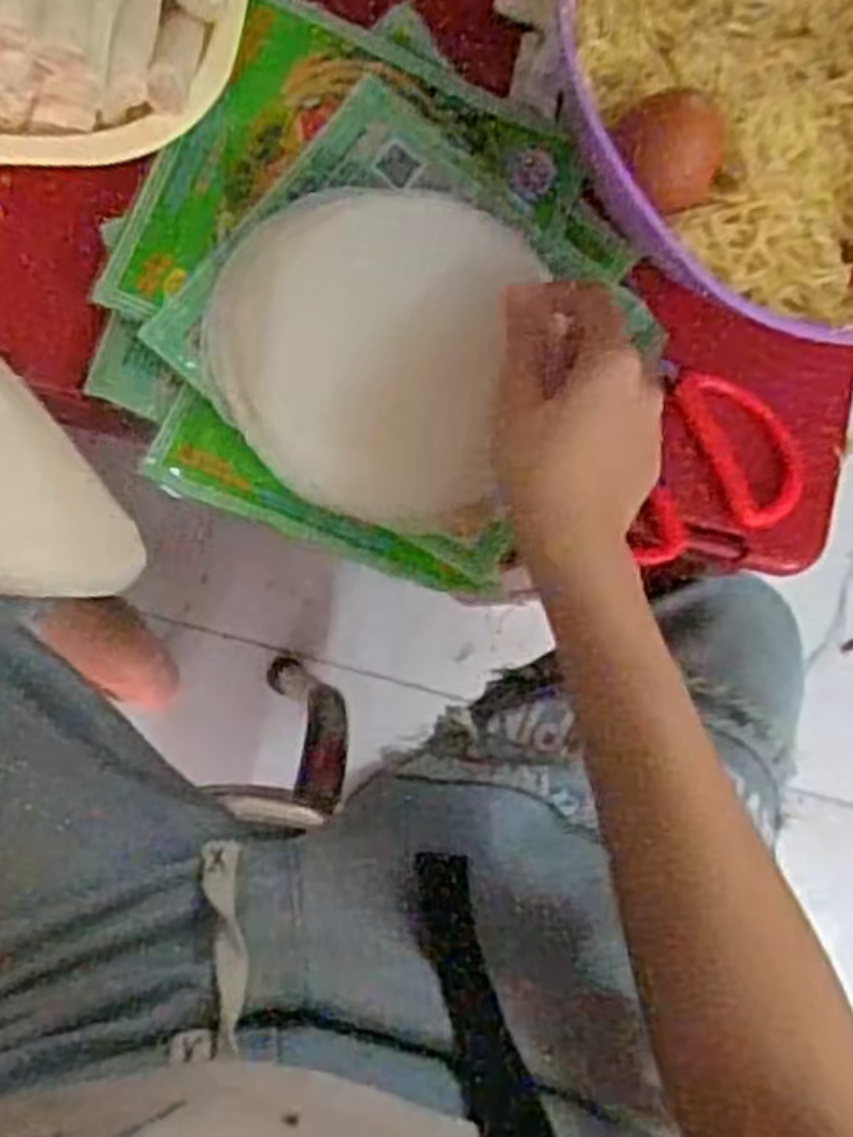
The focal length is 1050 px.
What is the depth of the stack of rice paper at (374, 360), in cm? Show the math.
Opposite edges: (214, 280), (547, 280)
Actual size: about 15.1 cm
Apparent size = 547 - 214 = 333 px
Distance = focal length * actual size / apparent size = 1050 * 15.1 / 333 = 47.6 cm
